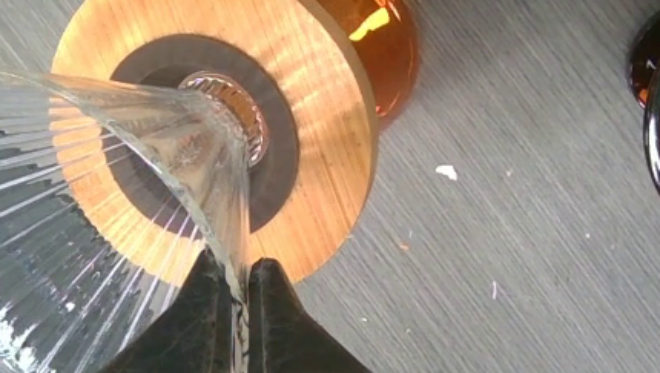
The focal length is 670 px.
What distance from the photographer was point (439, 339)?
1.171ft

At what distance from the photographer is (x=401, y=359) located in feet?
1.21

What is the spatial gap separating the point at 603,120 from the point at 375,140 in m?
0.16

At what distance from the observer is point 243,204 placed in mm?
160

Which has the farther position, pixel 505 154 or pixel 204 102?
pixel 505 154

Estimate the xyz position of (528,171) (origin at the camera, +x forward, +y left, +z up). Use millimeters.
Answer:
(310, -88, 7)

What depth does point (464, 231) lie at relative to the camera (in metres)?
0.33

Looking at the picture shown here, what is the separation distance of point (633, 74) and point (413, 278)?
0.456 feet

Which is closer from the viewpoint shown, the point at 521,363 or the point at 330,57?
the point at 330,57

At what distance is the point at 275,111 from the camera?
17.3cm

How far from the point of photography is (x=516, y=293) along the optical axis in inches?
13.20

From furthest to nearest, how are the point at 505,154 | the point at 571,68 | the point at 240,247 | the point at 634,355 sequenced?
the point at 634,355, the point at 505,154, the point at 571,68, the point at 240,247

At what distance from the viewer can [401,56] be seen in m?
0.29

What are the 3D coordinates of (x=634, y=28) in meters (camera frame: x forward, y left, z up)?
(0.277, -0.120, 0.063)

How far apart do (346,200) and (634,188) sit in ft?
0.58

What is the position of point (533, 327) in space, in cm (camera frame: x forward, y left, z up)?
(34.0, -9.9, -7.0)

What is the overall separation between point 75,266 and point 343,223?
0.237 feet

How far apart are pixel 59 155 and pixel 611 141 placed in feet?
0.76

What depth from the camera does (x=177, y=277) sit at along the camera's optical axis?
0.17 m

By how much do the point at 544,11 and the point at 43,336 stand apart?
9.00 inches

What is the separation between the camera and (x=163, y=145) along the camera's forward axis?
12.3cm

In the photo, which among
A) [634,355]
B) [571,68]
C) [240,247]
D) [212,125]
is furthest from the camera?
[634,355]

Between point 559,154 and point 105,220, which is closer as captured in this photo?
point 105,220
